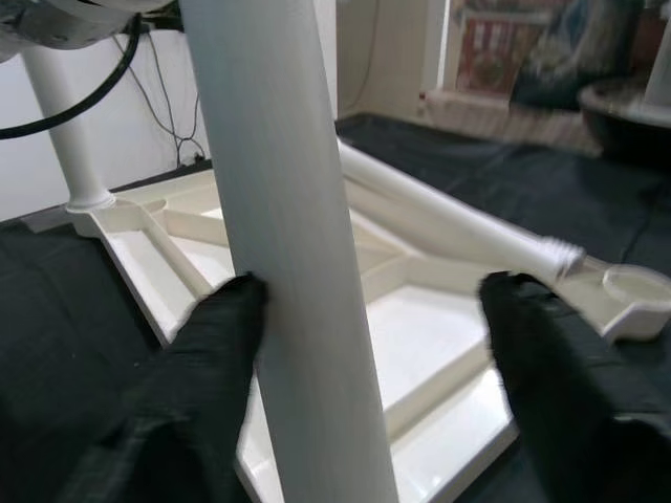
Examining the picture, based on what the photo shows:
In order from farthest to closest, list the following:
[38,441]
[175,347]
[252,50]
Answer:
[38,441]
[252,50]
[175,347]

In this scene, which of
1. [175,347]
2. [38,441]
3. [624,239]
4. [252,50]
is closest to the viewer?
[175,347]

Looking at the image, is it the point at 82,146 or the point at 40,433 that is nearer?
the point at 40,433

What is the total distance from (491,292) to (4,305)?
431mm

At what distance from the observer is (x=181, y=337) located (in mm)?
72

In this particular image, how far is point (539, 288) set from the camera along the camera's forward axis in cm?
8.5

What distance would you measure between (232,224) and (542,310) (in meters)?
0.072

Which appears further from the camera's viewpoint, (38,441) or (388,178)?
(388,178)

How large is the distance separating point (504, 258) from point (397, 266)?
0.091 metres

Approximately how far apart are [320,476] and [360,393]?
0.024 meters

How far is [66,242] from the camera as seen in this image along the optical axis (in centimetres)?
46.5

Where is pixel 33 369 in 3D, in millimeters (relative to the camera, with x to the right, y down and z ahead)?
(-221, 91, 306)

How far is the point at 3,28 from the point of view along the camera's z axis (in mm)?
209

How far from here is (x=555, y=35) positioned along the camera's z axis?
90.2 cm

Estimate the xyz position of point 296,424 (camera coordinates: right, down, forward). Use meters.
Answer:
(-0.010, 0.046, 0.107)

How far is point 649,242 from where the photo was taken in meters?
0.430

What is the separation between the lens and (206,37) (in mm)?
98

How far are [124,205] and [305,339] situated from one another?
44.0 centimetres

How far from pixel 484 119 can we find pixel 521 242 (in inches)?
30.96

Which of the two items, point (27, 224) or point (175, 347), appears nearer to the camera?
point (175, 347)

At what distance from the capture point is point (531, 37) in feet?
3.078

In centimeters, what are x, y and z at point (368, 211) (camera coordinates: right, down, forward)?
(3.8, -3.9, 48.5)

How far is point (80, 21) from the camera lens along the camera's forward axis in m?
0.203
